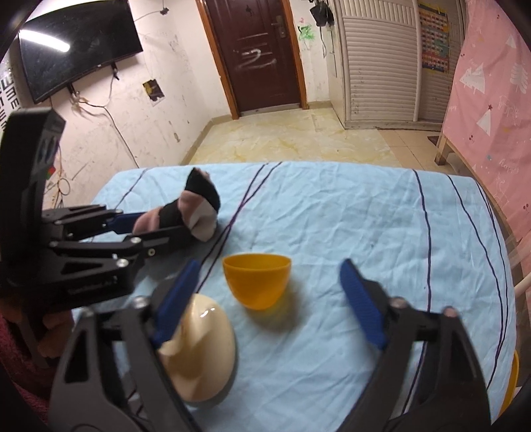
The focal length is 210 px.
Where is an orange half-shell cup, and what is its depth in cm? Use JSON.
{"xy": [256, 281], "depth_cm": 10.4}
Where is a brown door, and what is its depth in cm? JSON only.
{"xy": [259, 53], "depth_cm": 170.7}
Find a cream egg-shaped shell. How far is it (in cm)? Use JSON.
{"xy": [199, 352], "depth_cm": 9.4}
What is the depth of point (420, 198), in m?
0.15
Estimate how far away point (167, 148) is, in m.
1.49
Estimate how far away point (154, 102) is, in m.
1.28
